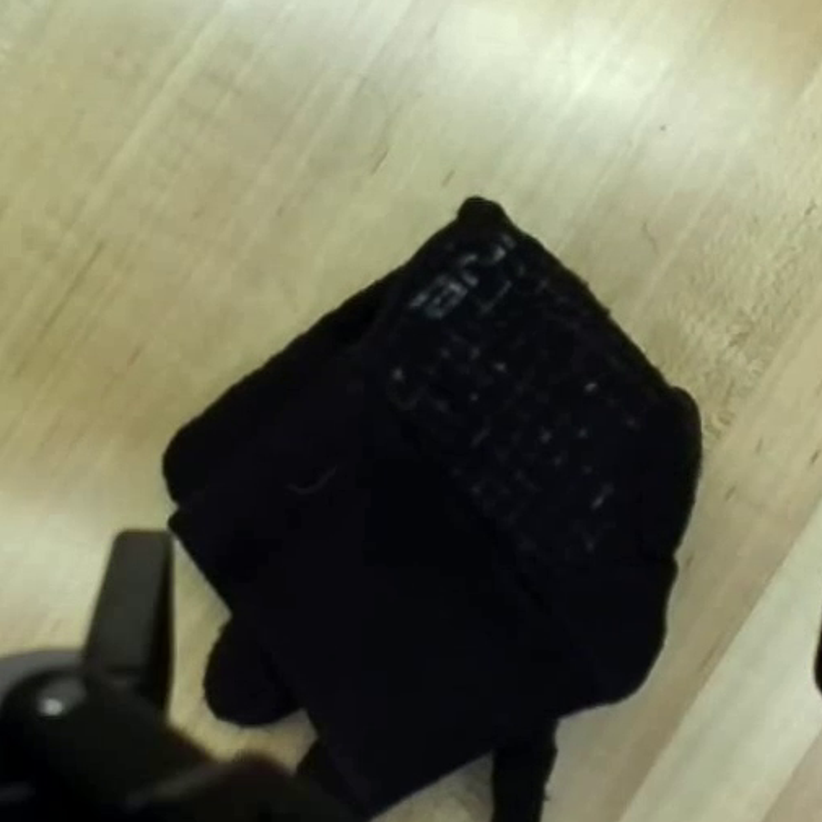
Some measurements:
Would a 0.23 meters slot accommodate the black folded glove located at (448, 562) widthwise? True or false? true
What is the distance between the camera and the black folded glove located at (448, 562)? 23.9 centimeters, roughly.
